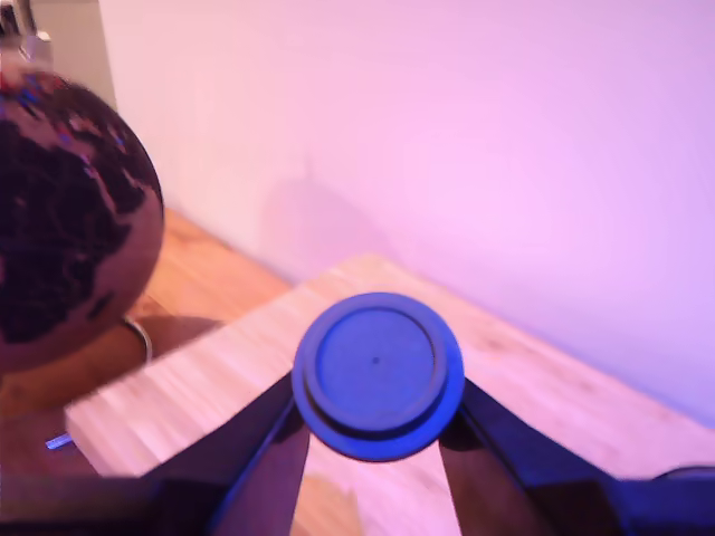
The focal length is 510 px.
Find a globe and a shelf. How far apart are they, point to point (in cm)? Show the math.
Globe: at (63, 213), depth ≈ 34.6 cm
Shelf: at (536, 392), depth ≈ 35.3 cm
Difference in the image plane ≈ 34.6 cm
Depth difference = 35.3 − 34.6 = 0.7 cm
Distance = √(difference in the image plane² + depth difference²) = √(34.6² + 0.7²) = 34.6 cm
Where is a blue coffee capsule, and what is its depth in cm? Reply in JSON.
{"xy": [378, 375], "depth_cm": 10.2}
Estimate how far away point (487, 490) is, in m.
0.091
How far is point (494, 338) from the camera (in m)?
0.399
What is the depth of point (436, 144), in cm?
45.2
